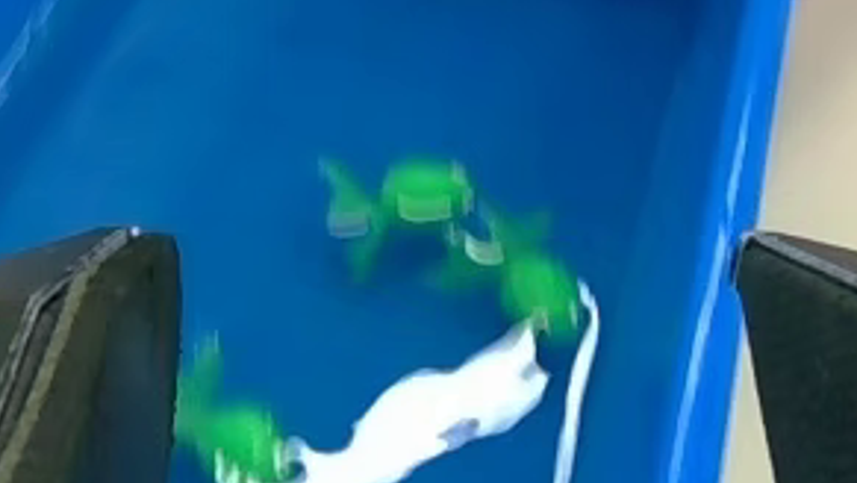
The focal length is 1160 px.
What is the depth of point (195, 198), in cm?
25.9
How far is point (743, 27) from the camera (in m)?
0.23
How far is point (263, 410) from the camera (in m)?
0.23
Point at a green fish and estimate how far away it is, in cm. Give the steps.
Position in the image: (234, 440)
Endpoints: (192, 451), (252, 407)
Size in the image = √((252 - 192)² + (451 - 407)²) = 74 px
Actual size ≈ 1.4 cm
Depth = focal length × actual size / size in the image = 1160 × 1.4 / 74 = 21.9 cm
